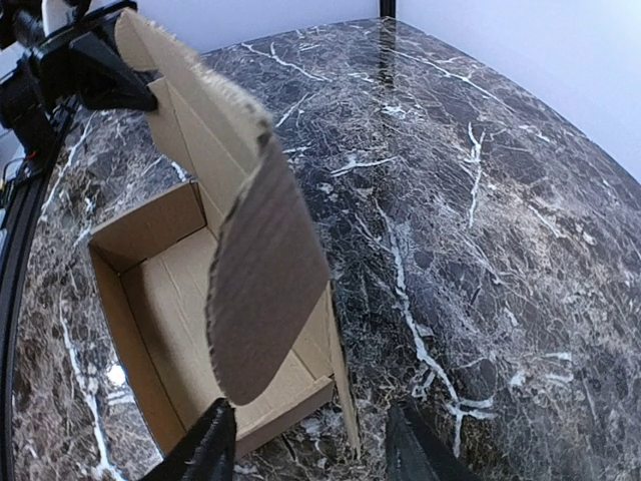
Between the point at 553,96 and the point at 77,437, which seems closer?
the point at 77,437

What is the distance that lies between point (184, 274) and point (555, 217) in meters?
0.332

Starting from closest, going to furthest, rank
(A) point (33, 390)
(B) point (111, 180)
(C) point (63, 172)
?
(A) point (33, 390)
(B) point (111, 180)
(C) point (63, 172)

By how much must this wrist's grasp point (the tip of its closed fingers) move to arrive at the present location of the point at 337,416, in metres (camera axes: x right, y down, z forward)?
(0.015, 0.053, 0.095)

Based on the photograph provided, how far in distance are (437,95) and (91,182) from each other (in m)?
0.457

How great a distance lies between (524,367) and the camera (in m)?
0.190

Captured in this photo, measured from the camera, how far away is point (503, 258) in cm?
24.6

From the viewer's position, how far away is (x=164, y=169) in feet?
1.162

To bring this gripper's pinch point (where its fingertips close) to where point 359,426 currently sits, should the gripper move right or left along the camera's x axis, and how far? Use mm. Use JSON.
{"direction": "right", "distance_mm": 28}

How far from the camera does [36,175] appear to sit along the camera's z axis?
1.263 feet

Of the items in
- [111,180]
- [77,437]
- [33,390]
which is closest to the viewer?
[77,437]

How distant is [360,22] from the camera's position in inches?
25.09

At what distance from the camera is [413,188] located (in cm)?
30.1

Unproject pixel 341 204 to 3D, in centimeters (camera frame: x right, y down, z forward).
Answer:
(2.6, -3.1, 29.5)

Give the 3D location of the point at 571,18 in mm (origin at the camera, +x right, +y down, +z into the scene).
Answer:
(359, -307, 307)

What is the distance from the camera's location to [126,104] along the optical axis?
209 mm

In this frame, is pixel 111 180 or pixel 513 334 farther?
pixel 111 180

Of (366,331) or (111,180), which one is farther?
(111,180)

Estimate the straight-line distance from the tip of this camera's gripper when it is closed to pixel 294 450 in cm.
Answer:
11.0

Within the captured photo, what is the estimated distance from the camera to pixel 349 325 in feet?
0.742

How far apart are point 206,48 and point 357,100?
0.436 meters

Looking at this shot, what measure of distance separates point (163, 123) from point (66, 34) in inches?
4.19

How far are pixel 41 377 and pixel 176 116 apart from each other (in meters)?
0.237

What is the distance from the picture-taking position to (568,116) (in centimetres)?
37.2

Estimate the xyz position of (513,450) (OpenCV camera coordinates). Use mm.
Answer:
(124, 128, 158)

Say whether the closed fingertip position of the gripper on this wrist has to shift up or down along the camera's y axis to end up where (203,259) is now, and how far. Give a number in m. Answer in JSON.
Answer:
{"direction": "up", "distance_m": 0.038}

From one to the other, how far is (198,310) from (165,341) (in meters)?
0.034
